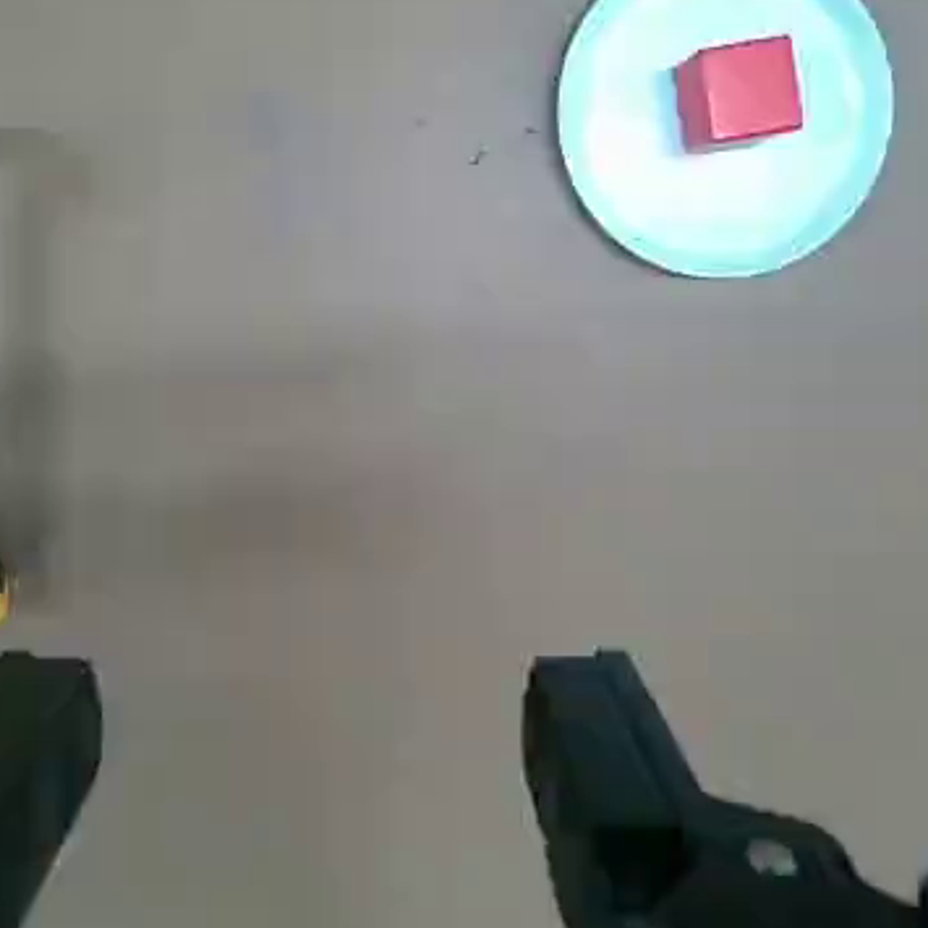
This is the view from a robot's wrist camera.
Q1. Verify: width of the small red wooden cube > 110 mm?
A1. no

